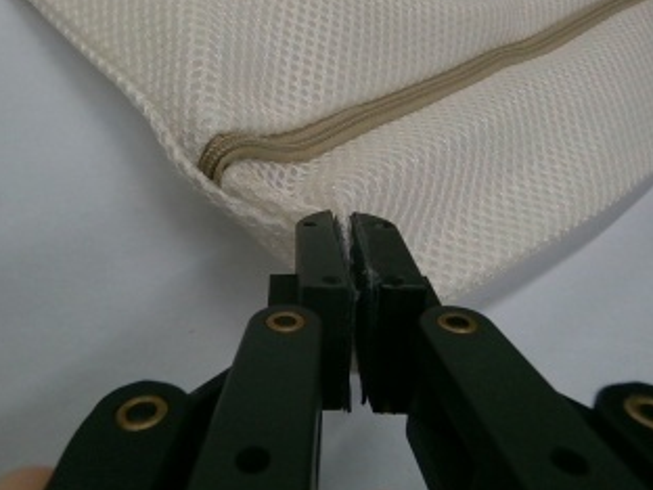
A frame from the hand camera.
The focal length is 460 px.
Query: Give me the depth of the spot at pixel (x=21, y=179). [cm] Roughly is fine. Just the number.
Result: 13
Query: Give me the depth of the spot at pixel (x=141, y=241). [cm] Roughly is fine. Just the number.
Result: 13
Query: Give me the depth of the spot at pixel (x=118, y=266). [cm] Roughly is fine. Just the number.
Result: 12
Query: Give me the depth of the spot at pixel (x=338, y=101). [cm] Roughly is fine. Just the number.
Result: 15
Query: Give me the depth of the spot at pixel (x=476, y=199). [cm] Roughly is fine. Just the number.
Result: 14
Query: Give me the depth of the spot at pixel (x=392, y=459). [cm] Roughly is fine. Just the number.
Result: 11
